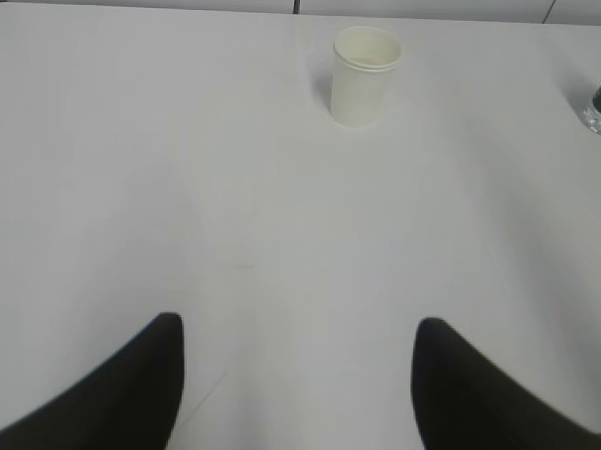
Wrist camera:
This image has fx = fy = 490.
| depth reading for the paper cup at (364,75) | 47.9 cm |
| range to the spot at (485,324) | 39.6 cm |
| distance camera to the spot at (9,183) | 43.7 cm |
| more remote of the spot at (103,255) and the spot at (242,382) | the spot at (103,255) |
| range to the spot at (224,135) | 50.6 cm |
